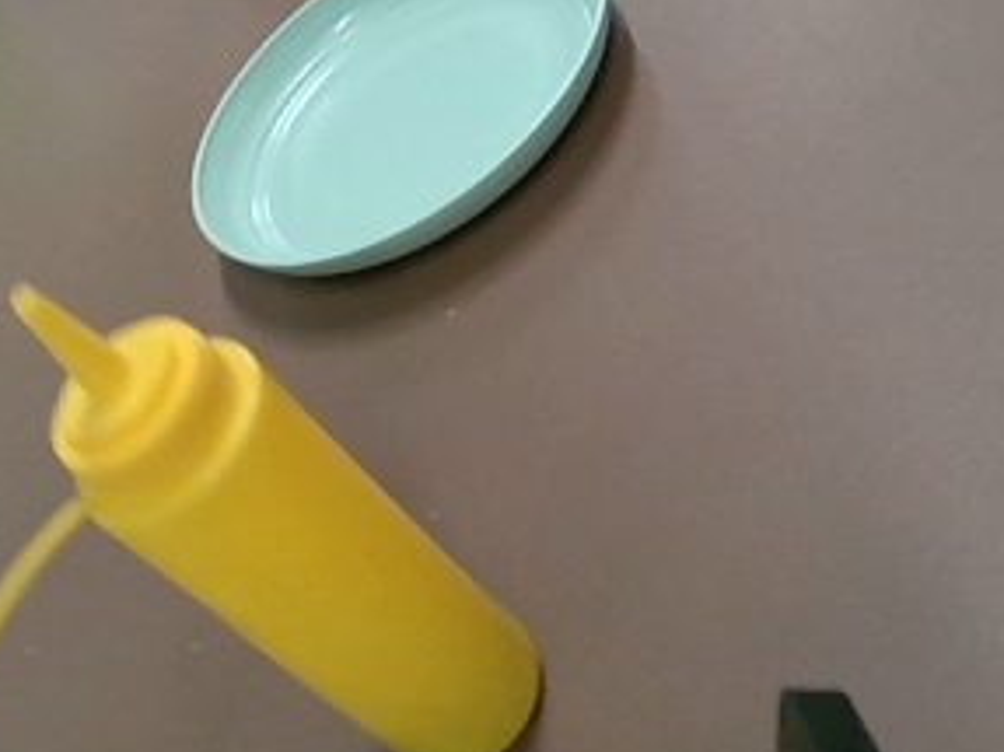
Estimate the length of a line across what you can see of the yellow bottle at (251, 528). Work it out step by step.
True size ≈ 4.4 cm
Endpoints: (189, 591), (335, 445)
Size in pixels = sqrt((335 - 189)^2 + (591 - 445)^2) = 206 px
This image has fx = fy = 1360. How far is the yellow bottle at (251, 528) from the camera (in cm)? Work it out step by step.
Depth = focal length * true size / size in pixels = 1360 * 4.4 / 206 = 29.0 cm
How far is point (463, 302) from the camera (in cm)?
47.8
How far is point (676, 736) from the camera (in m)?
0.331
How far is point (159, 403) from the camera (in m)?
0.271
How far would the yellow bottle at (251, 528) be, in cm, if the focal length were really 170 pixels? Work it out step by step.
Depth = focal length * true size / size in pixels = 170 * 4.4 / 206 = 3.6 cm
